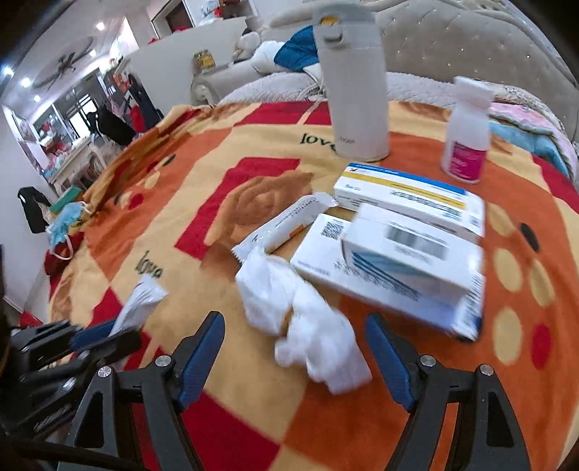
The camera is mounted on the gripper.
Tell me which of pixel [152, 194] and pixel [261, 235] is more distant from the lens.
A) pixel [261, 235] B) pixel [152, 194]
B)

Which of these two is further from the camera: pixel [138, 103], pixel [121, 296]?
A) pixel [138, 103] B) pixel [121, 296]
A)

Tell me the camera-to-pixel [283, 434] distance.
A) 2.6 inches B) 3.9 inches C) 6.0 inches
B)

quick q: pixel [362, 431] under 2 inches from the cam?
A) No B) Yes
A)

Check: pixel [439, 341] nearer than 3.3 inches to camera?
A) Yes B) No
B)

